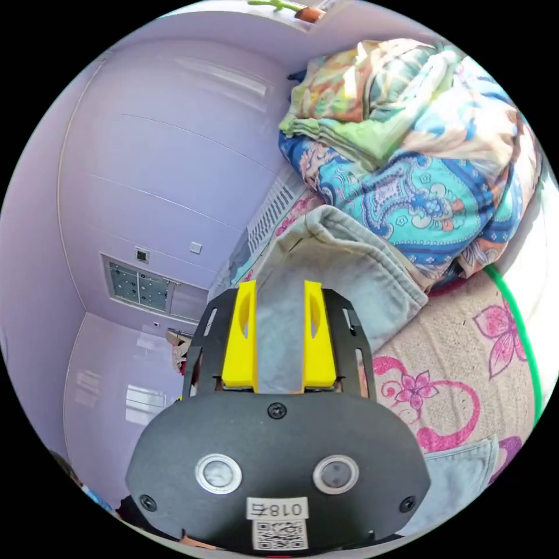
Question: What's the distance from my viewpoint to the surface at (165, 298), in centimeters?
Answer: Looks like 170.5 centimeters.

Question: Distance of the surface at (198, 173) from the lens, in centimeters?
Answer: Close to 88.8 centimeters.

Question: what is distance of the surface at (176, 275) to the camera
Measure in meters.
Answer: 1.476 meters or so.

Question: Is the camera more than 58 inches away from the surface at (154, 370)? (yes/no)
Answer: yes

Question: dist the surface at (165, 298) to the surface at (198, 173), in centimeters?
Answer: roughly 147.2 centimeters

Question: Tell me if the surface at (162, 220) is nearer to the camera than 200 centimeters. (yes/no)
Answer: yes

